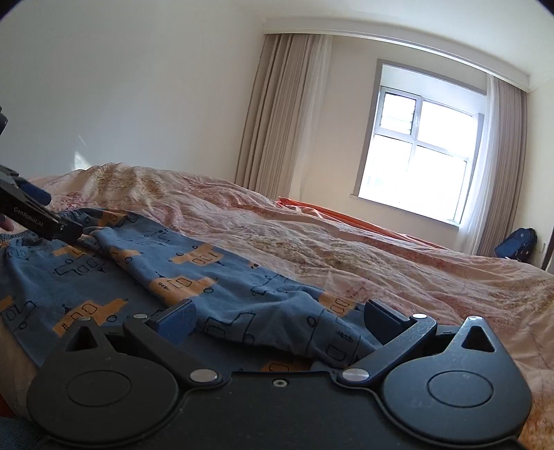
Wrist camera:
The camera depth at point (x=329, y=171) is 2.73 meters.
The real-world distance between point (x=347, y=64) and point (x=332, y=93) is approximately 0.43 meters.
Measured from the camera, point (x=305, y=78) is 2.47 meters away.
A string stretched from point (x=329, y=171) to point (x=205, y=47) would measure 1.82 meters.
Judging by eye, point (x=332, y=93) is 2.54 meters from the camera.
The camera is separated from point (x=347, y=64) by 2.40 meters.
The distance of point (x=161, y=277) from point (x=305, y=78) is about 2.91 meters.
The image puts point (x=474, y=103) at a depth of 2.20 meters.
